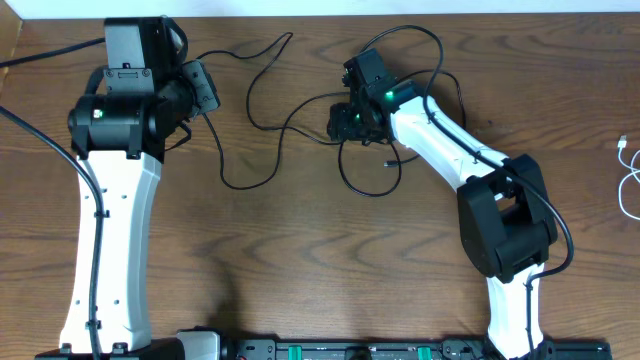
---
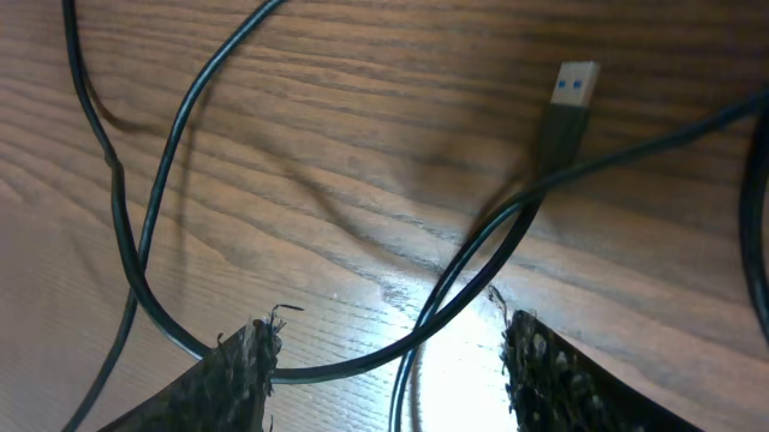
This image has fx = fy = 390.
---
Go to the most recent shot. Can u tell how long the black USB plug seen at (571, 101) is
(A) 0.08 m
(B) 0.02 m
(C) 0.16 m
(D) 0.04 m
(D) 0.04 m
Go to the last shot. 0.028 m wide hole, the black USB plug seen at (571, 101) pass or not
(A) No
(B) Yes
(B) Yes
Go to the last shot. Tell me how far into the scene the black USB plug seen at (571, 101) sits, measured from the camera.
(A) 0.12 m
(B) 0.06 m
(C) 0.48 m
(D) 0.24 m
(A) 0.12 m
